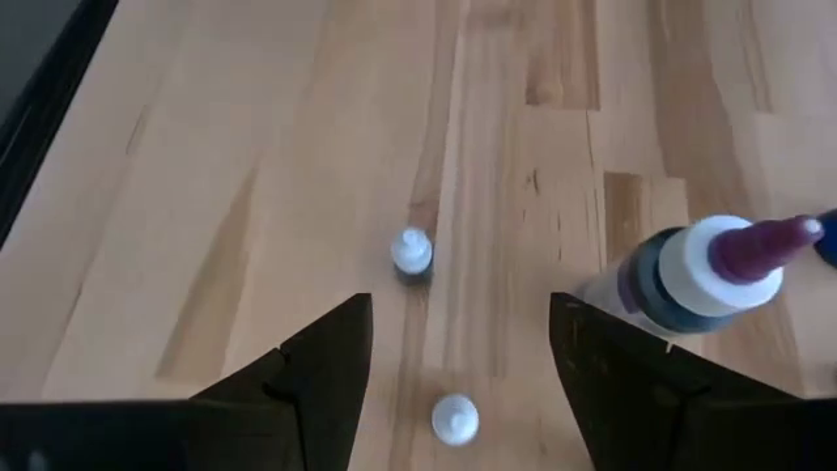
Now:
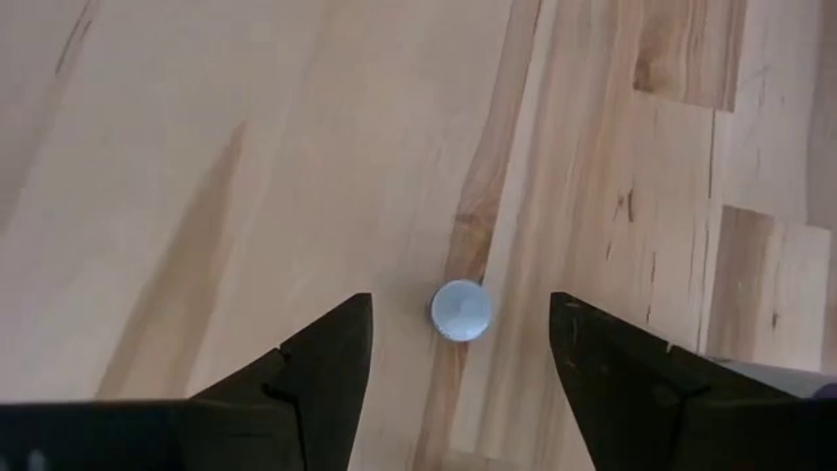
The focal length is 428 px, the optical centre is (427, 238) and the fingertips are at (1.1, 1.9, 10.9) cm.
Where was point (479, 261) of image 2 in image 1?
[430, 231]
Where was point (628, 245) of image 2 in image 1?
[538, 209]
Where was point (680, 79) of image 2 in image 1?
[559, 94]
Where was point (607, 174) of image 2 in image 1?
[515, 165]
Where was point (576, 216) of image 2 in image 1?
[497, 195]
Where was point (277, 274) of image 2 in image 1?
[288, 259]
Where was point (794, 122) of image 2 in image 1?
[644, 111]
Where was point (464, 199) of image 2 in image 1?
[415, 192]
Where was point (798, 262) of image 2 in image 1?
[665, 203]
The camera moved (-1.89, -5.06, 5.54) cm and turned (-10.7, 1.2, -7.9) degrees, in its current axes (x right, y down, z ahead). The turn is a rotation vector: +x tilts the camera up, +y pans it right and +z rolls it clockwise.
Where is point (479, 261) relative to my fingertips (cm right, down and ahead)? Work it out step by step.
Same point in image 1: (430, 231)
Lens distortion: small
Corrected for the turn = (430, 231) rotated by (10.7, -1.2, 7.9) degrees = (428, 150)
Parallax in y = 150 - 261 = -111 px
Pixels from centre = 150 - 238 = -88 px
Depth = (focal length * move down - pixels from centre * move ahead) / parallax = (428 * (-5.06) - (-88) * 5.54) / (-111) = (-2165.68 - (-487.52)) / (-111) = -1678.16 / (-111) = 15.1 cm
Right of the camera = (x - centre x) * depth / focal length = (479 - 427) * 15.1 / 428 = 1.8 cm
Down from the camera = (y - centre y) * depth / focal length = (261 - 238) * 15.1 / 428 = 0.8 cm
From the fingertips = (right, down, depth) - fingertips = (1.8, 0.8, 15.1) - (1.1, 1.9, 10.9) = (0.7, -1.1, 4.2) cm
If I closed now, would that point be between the fingertips? no
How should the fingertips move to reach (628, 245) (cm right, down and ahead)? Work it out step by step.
Same point in image 1: (538, 209)
Lens distortion: small
Corrected for the turn = (538, 209) rotated by (10.7, -1.2, 7.9) degrees = (540, 143)
Parallax in y = 143 - 245 = -102 px
Pixels from centre = 143 - 238 = -95 px
Depth = (focal length * move down - pixels from centre * move ahead) / parallax = (428 * (-5.06) - (-95) * 5.54) / (-102) = (-2165.68 - (-526.3)) / (-102) = -1639.38 / (-102) = 16.1 cm
Right of the camera = (x - centre x) * depth / focal length = (628 - 427) * 16.1 / 428 = 7.6 cm
Down from the camera = (y - centre y) * depth / focal length = (245 - 238) * 16.1 / 428 = 0.3 cm
From the fingertips = (right, down, depth) - fingertips = (7.6, 0.3, 16.1) - (1.1, 1.9, 10.9) = (6.5, -1.6, 5.2) cm
If I closed now, would that point be between the fingertips? no
